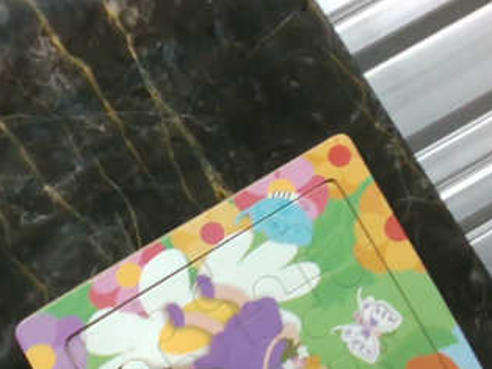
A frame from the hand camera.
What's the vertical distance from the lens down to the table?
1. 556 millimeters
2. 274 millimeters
2
